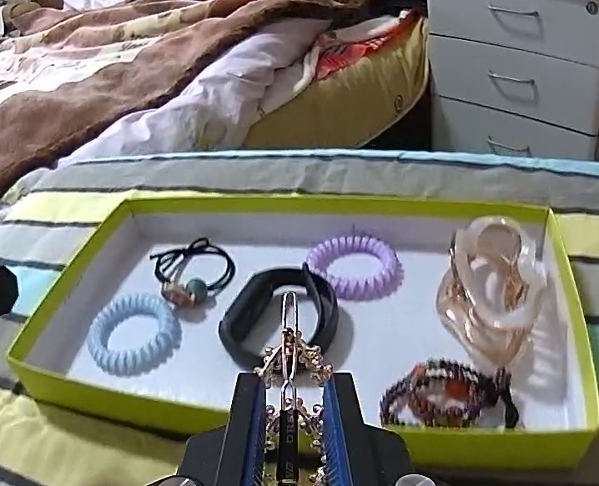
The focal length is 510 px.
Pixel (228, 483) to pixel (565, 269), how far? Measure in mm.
about 217 mm

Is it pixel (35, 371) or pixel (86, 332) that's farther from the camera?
pixel (86, 332)

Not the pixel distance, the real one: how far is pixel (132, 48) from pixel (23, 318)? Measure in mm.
about 962 mm

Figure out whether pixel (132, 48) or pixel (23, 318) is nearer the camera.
pixel (23, 318)

